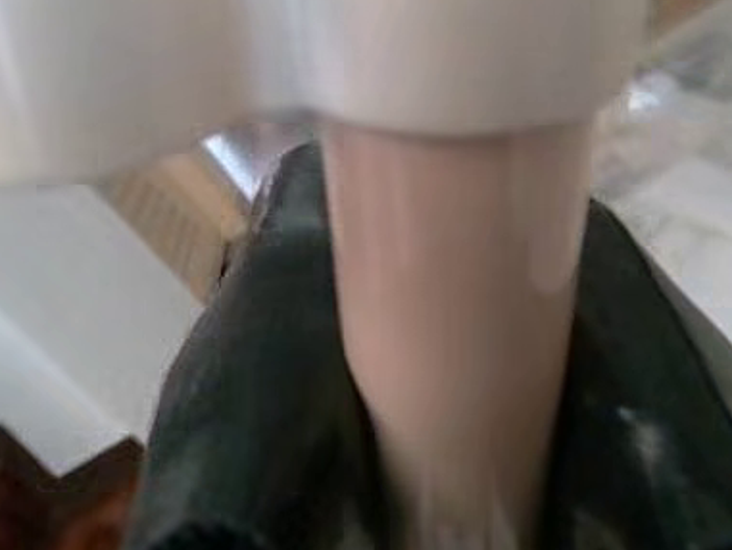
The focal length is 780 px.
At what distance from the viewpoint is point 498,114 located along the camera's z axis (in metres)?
0.067

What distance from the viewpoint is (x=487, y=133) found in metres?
0.068

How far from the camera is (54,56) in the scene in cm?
6.5

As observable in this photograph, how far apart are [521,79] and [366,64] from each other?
0.014 m

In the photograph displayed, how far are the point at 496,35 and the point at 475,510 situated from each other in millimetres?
39

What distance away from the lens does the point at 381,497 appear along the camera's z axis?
6.6cm

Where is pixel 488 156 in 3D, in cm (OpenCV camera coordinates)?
(1.1, -1.1, 6.9)

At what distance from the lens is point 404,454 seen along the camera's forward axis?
0.207 feet

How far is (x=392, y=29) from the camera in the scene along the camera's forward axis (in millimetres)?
64

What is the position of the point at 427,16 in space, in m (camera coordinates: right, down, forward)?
(0.005, -0.022, 0.063)

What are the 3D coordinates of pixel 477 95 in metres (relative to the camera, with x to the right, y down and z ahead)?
(0.010, -0.016, 0.066)

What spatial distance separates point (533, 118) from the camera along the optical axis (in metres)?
0.068

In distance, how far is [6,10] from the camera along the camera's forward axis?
6.3 centimetres

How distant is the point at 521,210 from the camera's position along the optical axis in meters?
0.072
